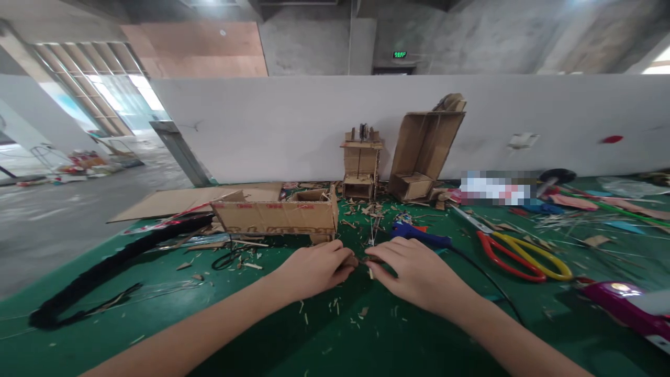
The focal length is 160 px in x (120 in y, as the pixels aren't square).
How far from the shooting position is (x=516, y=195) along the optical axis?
0.474 metres

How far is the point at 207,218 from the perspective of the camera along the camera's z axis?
38.2 cm

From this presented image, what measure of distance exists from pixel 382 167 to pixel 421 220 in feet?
0.907

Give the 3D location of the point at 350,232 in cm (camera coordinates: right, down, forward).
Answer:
(4.0, 13.1, 37.8)

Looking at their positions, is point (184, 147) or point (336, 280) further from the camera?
point (184, 147)

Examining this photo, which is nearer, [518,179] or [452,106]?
[452,106]

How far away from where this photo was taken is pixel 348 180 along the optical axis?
479 millimetres

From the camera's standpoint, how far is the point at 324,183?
622 mm

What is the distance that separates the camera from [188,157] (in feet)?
1.726

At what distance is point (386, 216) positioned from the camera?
1.409 ft

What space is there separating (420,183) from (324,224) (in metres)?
0.303

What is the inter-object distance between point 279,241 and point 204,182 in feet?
1.540

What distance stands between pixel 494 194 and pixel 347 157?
46.9 cm

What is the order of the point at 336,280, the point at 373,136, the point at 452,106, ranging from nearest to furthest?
1. the point at 336,280
2. the point at 452,106
3. the point at 373,136

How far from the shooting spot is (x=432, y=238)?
0.315m

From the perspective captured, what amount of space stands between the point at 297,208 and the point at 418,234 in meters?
0.250

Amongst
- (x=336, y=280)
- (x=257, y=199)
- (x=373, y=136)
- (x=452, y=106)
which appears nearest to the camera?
(x=336, y=280)

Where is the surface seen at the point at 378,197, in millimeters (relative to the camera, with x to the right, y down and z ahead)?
(142, 36, 521)

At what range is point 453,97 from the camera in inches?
12.77

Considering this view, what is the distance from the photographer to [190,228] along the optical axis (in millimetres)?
370

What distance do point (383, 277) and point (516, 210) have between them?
49.8cm

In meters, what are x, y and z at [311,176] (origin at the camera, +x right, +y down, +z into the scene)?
(-0.083, -0.060, 0.618)
